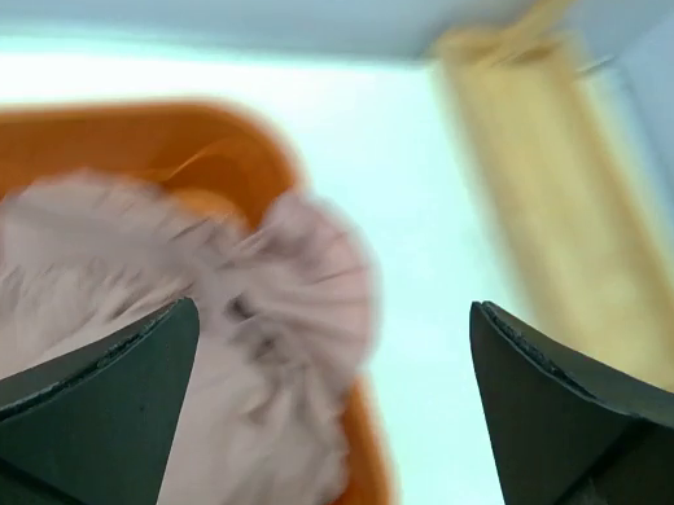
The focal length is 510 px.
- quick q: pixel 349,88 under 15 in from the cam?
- no
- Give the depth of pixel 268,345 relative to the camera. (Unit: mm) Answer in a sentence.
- The distance between the lens and pixel 268,345 is 366 mm.
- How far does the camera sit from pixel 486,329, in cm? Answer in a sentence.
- Pixel 486,329 lies at roughly 13.2 cm from the camera.
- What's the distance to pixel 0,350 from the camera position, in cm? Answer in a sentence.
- The camera is separated from pixel 0,350 by 34.1 cm.
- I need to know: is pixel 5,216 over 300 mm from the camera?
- yes
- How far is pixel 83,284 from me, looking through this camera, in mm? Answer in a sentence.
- Pixel 83,284 has a depth from the camera of 365 mm.
